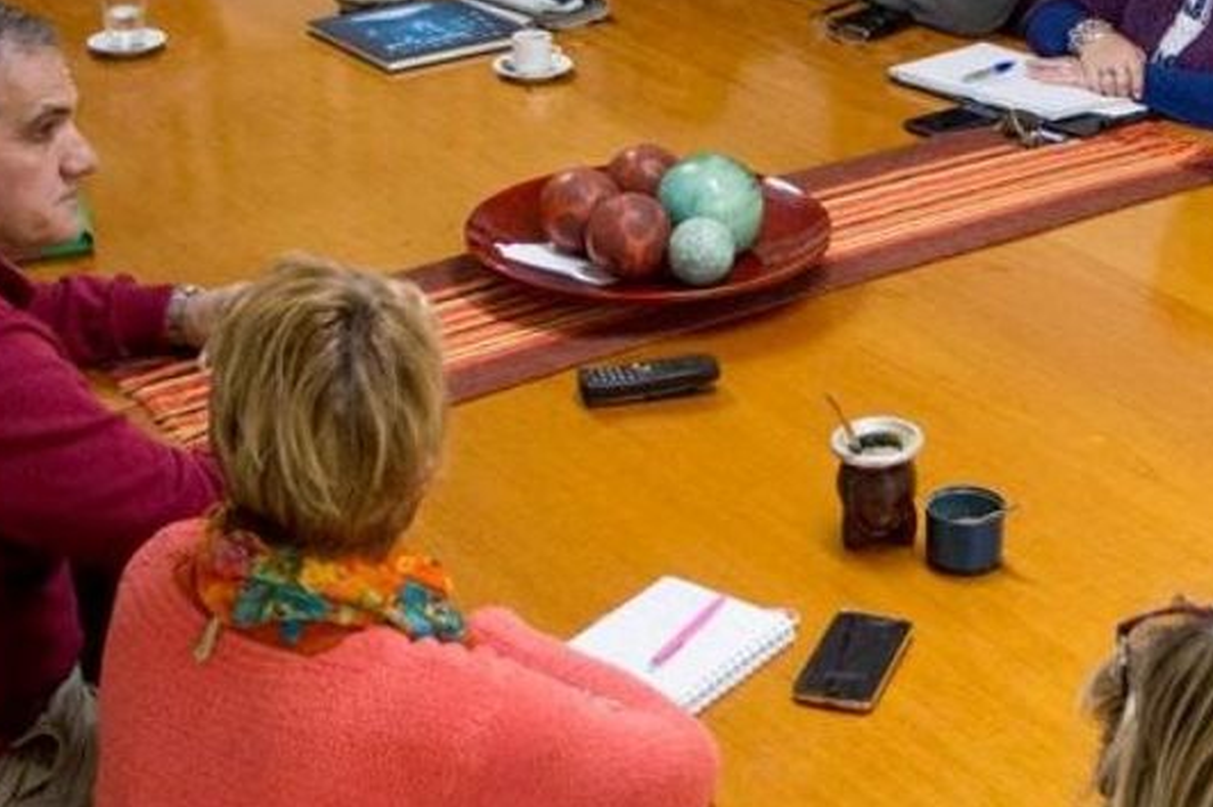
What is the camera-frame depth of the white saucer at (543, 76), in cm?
303.3
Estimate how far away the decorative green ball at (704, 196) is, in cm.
230.5
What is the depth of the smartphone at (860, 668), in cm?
164.6
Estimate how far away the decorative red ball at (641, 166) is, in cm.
236.9
